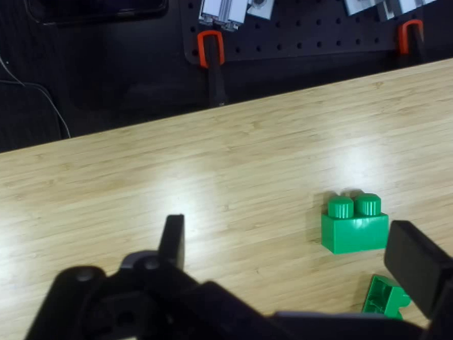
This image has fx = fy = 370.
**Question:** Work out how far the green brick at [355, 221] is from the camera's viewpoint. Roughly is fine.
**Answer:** About 40 cm

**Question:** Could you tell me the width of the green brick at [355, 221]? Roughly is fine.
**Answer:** About 7 cm

